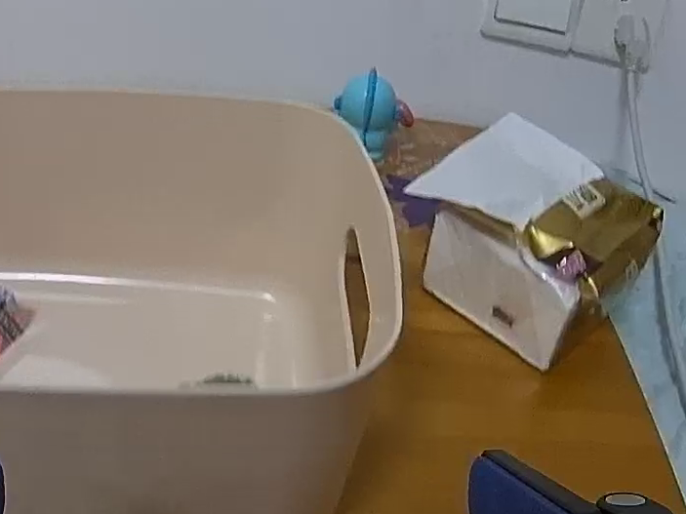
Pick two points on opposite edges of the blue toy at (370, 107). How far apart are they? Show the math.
True size ~ 5.1 cm
Opposite edges: (350, 81), (391, 134)
Size in pixels = sqrt((391 - 350)**2 + (134 - 81)**2) = 67 px
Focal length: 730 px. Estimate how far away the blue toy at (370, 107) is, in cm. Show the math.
Depth = focal length * true size / size in pixels = 730 * 5.1 / 67 = 55.6 cm
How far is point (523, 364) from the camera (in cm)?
38.8
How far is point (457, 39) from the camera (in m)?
0.595
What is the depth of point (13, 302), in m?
0.370
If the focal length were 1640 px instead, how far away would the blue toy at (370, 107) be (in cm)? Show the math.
Depth = focal length * true size / size in pixels = 1640 * 5.1 / 67 = 124.8 cm
